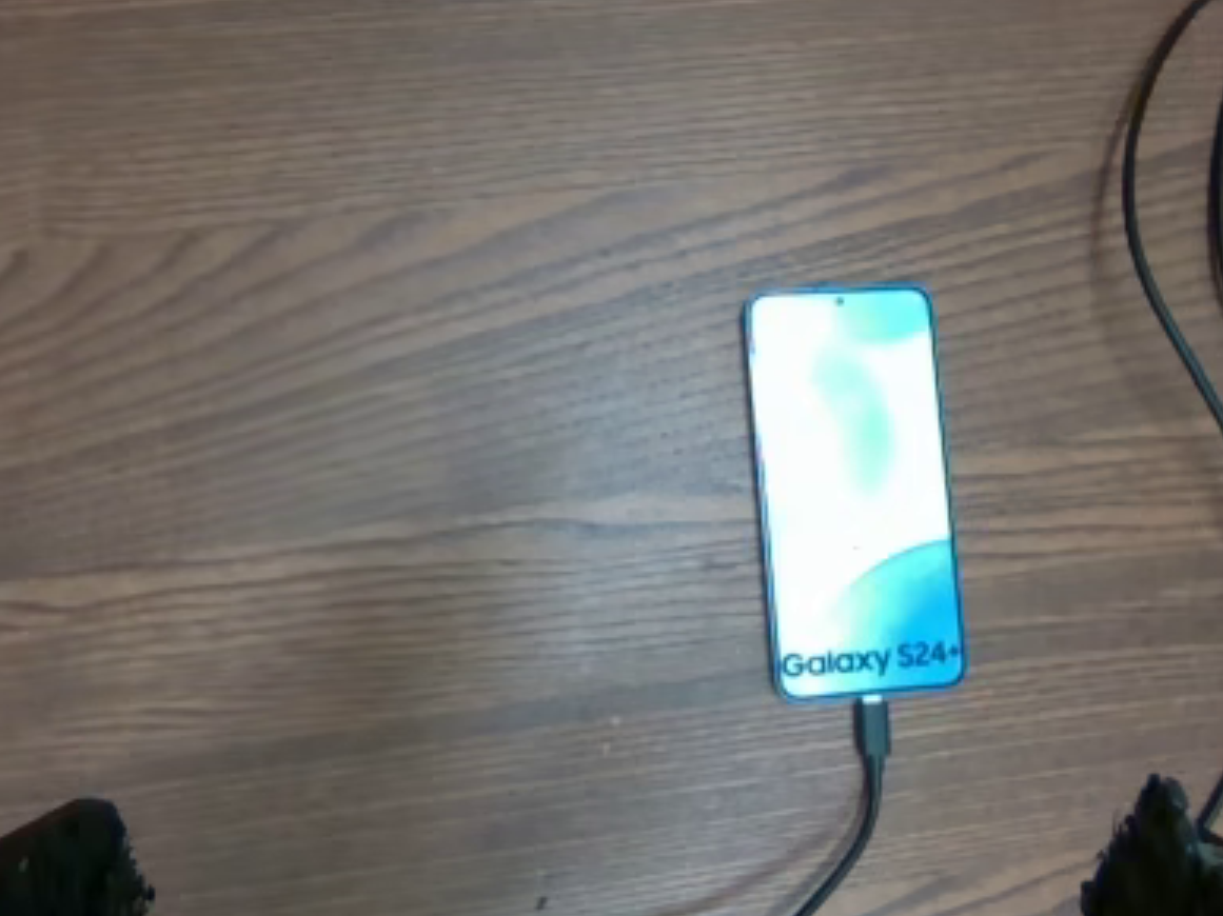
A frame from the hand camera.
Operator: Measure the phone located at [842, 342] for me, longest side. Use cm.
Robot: 15.5
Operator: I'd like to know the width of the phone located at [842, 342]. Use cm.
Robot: 7.4
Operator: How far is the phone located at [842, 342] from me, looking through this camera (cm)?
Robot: 40.1
